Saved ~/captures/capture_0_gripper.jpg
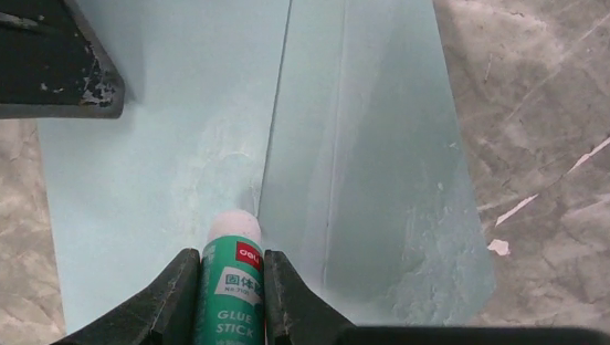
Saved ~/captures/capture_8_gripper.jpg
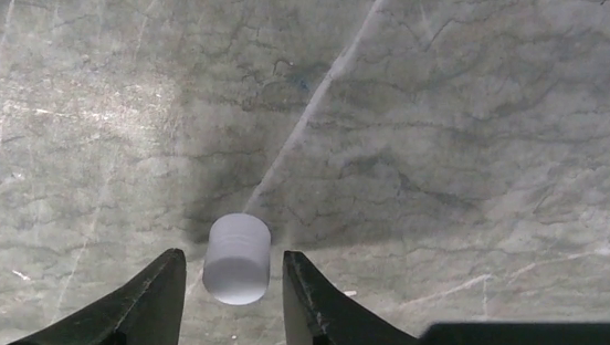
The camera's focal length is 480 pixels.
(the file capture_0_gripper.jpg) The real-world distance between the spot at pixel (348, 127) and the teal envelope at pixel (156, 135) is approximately 7.0 cm.
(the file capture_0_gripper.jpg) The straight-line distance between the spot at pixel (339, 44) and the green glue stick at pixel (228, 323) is 10.0 cm.
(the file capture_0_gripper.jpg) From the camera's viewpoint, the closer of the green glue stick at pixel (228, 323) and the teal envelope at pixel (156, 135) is the green glue stick.
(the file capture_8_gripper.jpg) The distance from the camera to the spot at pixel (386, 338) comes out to 7.8 cm.
